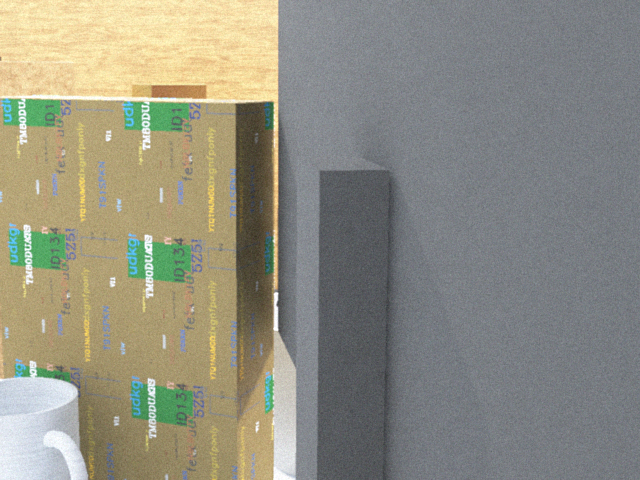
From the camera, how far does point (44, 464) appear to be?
2.059 feet

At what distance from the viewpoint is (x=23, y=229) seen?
2.297ft

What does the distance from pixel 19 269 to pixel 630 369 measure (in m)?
0.597

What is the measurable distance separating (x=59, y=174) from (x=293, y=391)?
0.241 meters

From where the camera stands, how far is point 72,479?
1.994 feet

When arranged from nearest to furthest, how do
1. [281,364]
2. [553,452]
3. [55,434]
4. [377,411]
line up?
[553,452] < [377,411] < [55,434] < [281,364]

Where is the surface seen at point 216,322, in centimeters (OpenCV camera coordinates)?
(-6.9, 5.5, 65.1)

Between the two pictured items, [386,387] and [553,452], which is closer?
[553,452]

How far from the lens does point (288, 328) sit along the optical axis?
635 mm

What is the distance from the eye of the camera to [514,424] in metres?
0.233

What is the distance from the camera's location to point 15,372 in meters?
0.724

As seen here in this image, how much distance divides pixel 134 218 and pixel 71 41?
4014mm

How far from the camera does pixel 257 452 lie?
69.0 centimetres

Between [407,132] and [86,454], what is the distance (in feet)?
1.548

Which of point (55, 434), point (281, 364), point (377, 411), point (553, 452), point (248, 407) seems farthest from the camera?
point (281, 364)

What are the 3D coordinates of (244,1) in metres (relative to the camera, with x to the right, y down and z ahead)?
(-0.320, -1.010, 4.152)

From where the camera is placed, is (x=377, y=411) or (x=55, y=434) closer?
(x=377, y=411)

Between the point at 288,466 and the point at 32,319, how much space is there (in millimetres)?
229

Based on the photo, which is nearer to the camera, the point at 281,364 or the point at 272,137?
the point at 272,137

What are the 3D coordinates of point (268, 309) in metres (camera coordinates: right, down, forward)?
(-0.036, 0.049, 0.689)

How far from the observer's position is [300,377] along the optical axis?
399 millimetres

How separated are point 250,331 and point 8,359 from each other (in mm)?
194

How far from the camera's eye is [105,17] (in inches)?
172.17
